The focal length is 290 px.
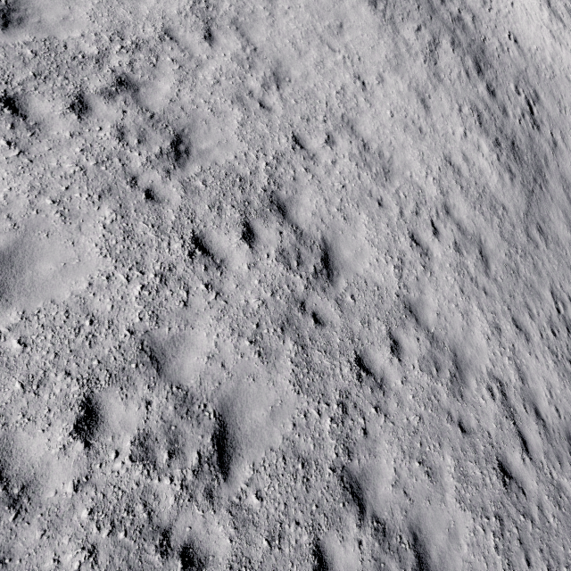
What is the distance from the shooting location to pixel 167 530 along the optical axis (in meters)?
3.86

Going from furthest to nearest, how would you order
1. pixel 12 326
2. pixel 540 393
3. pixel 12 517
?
pixel 540 393
pixel 12 326
pixel 12 517

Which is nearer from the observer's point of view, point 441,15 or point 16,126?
point 16,126

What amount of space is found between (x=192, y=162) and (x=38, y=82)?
3083mm

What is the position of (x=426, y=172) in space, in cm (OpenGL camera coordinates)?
(461, 368, -930)

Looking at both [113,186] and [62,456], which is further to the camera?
[113,186]

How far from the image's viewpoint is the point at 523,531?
235 inches

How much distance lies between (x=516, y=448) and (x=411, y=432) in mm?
3137

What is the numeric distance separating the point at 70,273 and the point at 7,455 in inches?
99.0

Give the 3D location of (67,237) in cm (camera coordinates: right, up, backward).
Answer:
(-360, 79, -471)

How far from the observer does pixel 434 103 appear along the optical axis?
35.2 feet

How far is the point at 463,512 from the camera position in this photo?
5590 millimetres

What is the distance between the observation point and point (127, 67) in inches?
251

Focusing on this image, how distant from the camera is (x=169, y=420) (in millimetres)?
4324

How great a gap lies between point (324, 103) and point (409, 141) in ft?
10.3

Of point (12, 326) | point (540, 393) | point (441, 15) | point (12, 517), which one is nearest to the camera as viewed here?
point (12, 517)

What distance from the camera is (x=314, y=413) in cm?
520

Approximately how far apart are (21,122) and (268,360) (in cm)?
614

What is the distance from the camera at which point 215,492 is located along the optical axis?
13.8 feet

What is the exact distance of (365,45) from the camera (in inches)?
401

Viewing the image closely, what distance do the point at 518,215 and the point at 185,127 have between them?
11.8 metres

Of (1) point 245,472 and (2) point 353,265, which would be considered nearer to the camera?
(1) point 245,472

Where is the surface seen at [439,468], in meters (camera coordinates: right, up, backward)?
(3.10, -3.69, -5.75)
